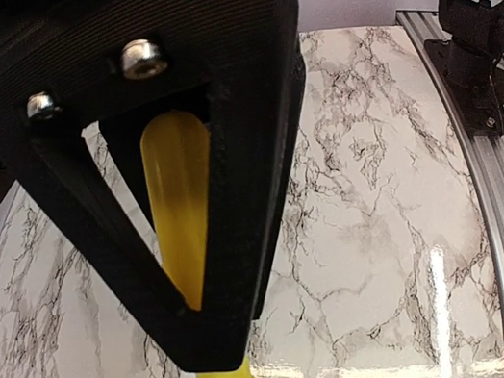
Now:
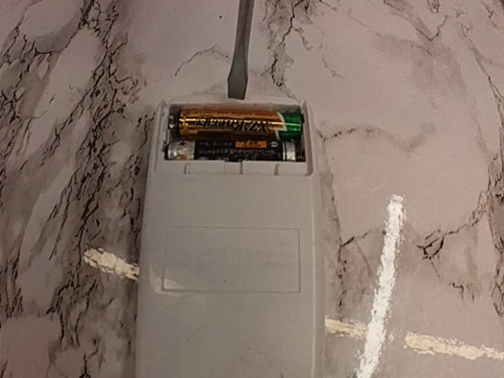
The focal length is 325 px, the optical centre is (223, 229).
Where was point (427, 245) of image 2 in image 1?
[372, 333]
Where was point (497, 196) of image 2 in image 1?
[411, 296]
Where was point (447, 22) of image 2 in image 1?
[381, 193]
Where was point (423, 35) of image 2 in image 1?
[365, 214]
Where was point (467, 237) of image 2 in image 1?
[394, 322]
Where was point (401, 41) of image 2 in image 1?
[353, 227]
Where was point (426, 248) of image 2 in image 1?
[371, 334]
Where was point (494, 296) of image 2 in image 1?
[415, 344]
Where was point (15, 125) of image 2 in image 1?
hidden
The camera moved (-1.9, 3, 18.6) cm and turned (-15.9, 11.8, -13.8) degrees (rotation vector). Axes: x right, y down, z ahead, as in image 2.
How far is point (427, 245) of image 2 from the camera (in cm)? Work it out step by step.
Same point in image 1: (372, 333)
Lens distortion: too large to triangulate
Depth by eye ≈ 10.5 cm
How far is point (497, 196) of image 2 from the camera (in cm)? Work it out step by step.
Same point in image 1: (411, 296)
Lens distortion: too large to triangulate
Depth by eye ≈ 10.8 cm
